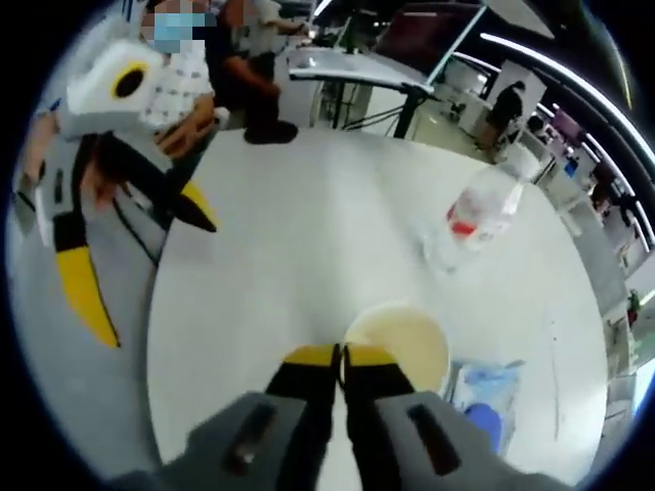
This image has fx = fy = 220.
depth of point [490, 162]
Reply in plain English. The distance between the lens and point [490, 162] is 235.8 centimetres.
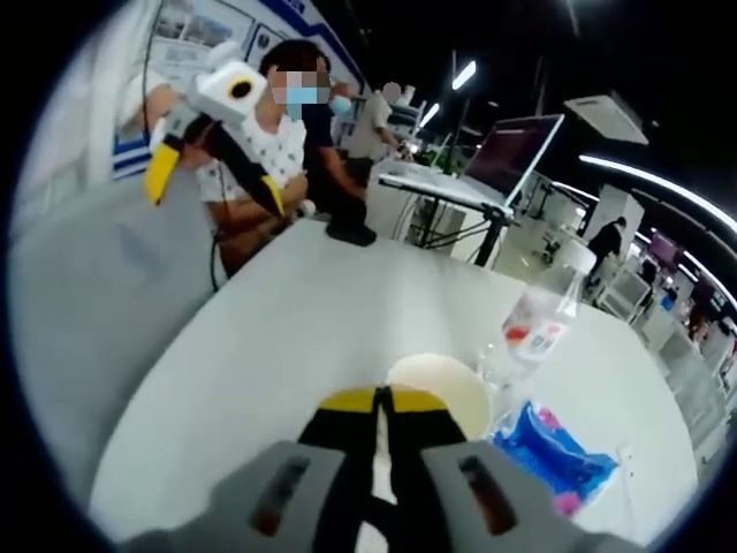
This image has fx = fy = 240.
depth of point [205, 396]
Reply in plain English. The distance between the lens and point [205, 396] is 14.3 centimetres.
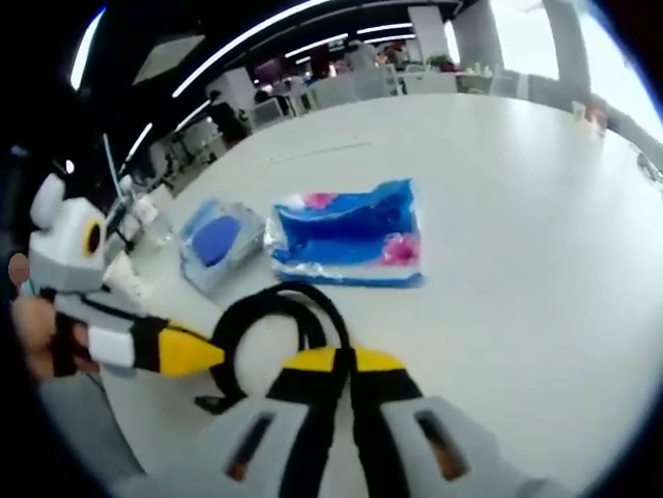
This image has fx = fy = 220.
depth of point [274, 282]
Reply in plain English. The distance between the lens and point [274, 282] is 18.4 centimetres.
